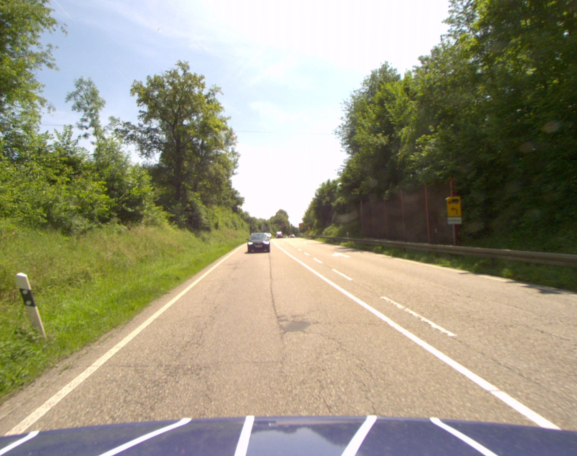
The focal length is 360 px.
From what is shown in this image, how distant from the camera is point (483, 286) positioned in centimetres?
1005

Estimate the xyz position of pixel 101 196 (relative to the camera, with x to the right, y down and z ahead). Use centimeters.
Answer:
(-1012, -168, 1836)

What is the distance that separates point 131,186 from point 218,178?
57.1 feet

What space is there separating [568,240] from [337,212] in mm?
58147

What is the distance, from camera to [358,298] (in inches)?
338

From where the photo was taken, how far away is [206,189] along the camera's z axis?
1832 inches

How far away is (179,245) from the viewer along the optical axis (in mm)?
23737

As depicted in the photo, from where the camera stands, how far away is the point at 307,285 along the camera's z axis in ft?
34.7

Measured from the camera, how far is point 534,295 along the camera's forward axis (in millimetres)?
8806

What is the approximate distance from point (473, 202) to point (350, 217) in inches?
1646

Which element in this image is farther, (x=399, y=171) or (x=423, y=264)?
(x=399, y=171)

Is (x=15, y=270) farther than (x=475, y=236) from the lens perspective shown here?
No

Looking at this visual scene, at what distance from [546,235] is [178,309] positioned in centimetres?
1446

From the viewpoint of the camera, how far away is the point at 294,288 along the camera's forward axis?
401 inches

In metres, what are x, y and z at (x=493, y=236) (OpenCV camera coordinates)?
(9.26, 0.41, 17.72)

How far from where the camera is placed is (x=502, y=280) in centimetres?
1111

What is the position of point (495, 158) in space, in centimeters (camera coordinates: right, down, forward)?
(949, -320, 1811)

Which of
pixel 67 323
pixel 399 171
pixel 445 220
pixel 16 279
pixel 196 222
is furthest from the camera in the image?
pixel 196 222

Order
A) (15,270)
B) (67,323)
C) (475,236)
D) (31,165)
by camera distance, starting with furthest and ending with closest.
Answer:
(475,236) → (31,165) → (15,270) → (67,323)

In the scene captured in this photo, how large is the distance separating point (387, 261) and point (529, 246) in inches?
210

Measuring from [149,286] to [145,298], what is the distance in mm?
1778

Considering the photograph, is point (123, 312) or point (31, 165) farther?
point (31, 165)

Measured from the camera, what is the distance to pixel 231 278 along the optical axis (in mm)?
12908
